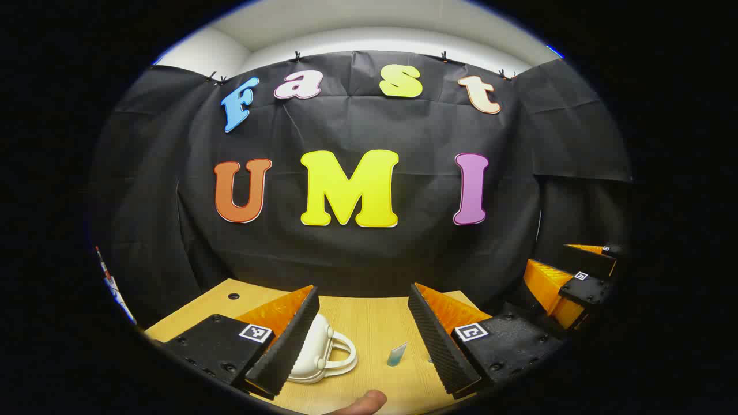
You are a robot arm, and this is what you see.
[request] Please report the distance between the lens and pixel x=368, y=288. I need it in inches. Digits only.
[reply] 24.7
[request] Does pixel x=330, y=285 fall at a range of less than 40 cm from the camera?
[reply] no
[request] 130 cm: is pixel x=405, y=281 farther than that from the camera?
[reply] no
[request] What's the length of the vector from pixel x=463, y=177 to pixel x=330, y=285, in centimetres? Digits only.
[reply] 66.8
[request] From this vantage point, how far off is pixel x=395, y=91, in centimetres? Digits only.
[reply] 58.8
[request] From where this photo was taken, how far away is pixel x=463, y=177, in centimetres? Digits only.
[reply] 59.1
